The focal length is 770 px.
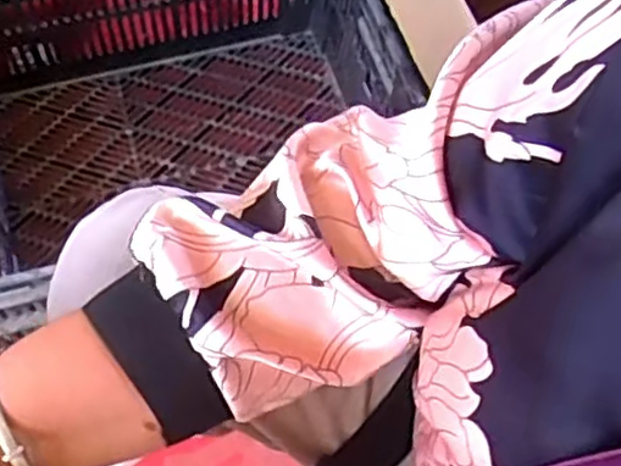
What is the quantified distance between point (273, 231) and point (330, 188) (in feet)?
0.115

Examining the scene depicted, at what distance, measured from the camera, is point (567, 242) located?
0.246 meters

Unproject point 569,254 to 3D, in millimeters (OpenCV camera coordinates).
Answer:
(78, 6, 245)

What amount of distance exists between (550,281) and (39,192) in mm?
806

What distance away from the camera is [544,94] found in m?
0.254

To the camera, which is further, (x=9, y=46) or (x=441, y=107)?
(x=9, y=46)

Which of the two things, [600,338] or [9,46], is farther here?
[9,46]

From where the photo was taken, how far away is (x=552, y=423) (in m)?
0.266

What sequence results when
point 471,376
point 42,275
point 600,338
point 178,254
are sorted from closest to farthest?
1. point 600,338
2. point 471,376
3. point 178,254
4. point 42,275

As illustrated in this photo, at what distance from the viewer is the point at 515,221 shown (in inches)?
11.19

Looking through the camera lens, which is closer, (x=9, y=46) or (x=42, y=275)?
(x=42, y=275)

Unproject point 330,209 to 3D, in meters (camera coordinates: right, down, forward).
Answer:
(0.008, -0.011, 0.346)

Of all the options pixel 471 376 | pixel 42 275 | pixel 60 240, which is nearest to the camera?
pixel 471 376

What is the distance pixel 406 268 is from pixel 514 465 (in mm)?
83

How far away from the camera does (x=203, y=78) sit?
104.2cm

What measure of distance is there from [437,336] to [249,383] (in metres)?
0.085

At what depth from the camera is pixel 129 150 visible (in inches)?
38.64

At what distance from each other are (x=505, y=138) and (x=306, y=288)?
0.370ft

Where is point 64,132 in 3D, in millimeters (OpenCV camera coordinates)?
(-324, -132, 985)

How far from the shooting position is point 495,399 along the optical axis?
0.286 meters

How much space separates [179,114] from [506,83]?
78.2 cm

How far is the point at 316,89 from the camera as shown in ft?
3.419

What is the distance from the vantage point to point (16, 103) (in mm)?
1004
